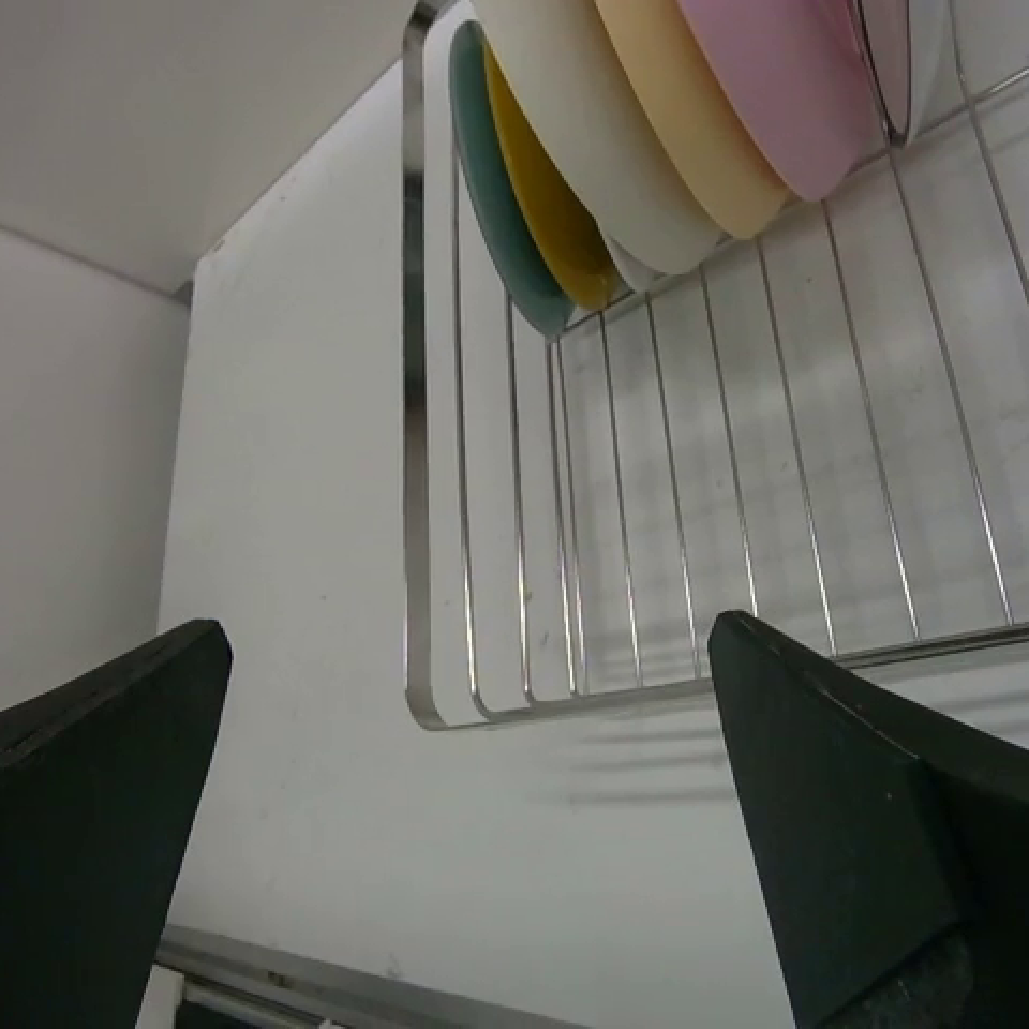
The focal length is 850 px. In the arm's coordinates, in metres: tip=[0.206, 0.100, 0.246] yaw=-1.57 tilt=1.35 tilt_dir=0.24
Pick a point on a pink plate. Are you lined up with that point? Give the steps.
Pink plate: at (796, 88)
Spot straight below the gripper: (968, 730)
Offset right in the picture ≈ 0.033 m, after correcting for the viewing angle (in raw pixels, the point is left of the landing spot)
Offset up in the picture ≈ 0.177 m
Picture right, in the arm's axes = (cos(yaw), sin(yaw)) = (cos(-1.57), sin(-1.57)) = (0.001, -1.000)
Picture up, in the arm's axes = (-sin(yaw), cos(yaw)) = (1.000, 0.001)
Move = offset right × picture right + offset up × picture up = 0.033 × (0.001, -1.000) + 0.177 × (1.000, 0.001) = (0.177, -0.033) m
Target = tip + move = (0.206, 0.100) + (0.177, -0.033) = (0.383, 0.067) m
Length of the move = √(0.177² + (-0.033)²) = 0.180 m
Lined up (within 0.02 m)? 0.180 ≥ 0.02, so no
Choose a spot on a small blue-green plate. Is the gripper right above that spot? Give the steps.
Small blue-green plate: at (498, 183)
Spot straight below the gripper: (968, 730)
Offset right in the picture ≈ -0.097 m
Offset up in the picture ≈ 0.230 m
Picture right, in the arm's axes = (cos(yaw), sin(yaw)) = (cos(-1.57), sin(-1.57)) = (0.001, -1.000)
Picture up, in the arm's axes = (-sin(yaw), cos(yaw)) = (1.000, 0.001)
Move = offset right × picture right + offset up × picture up = -0.097 × (0.001, -1.000) + 0.230 × (1.000, 0.001) = (0.230, 0.097) m
Target = tip + move = (0.206, 0.100) + (0.230, 0.097) = (0.436, 0.197) m
Length of the move = √(0.230² + 0.097²) = 0.250 m
Lined up (within 0.02 m)? 0.250 ≥ 0.02, so no
